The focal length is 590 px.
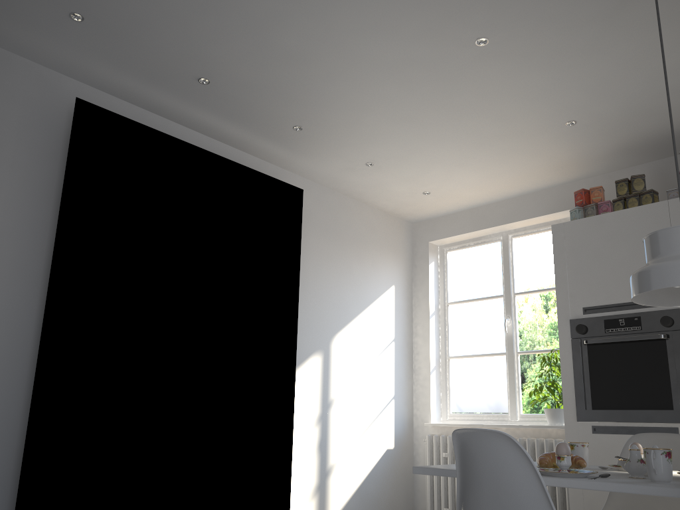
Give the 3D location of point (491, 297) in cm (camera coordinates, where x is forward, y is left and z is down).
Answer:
(480, -124, 16)

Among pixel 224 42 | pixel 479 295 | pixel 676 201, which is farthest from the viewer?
pixel 479 295

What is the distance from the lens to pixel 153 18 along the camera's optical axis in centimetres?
267

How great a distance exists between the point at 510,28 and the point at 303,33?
948mm

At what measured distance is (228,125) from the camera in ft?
11.9

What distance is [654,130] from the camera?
11.7ft

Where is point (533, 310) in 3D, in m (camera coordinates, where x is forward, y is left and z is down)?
(11.84, -3.90, 0.65)

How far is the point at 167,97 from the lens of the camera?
10.9 ft

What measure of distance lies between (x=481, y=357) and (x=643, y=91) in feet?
7.73

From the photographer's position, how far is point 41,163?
9.76 feet

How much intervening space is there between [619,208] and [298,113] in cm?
204

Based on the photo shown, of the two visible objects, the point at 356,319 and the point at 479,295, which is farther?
the point at 479,295

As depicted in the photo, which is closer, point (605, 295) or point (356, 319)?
point (605, 295)

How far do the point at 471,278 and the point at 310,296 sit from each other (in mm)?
1532

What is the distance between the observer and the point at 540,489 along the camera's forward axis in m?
1.59

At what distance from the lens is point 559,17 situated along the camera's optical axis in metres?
2.60

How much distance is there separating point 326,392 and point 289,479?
0.77m

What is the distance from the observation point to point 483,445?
1704mm

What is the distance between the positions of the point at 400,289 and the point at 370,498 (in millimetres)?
1701

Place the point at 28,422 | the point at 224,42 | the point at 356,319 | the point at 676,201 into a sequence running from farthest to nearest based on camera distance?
the point at 356,319
the point at 676,201
the point at 224,42
the point at 28,422

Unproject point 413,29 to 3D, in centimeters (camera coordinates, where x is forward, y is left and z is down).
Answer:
(270, -34, -114)

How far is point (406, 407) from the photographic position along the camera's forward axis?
191 inches

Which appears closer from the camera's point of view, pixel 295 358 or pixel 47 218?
pixel 47 218
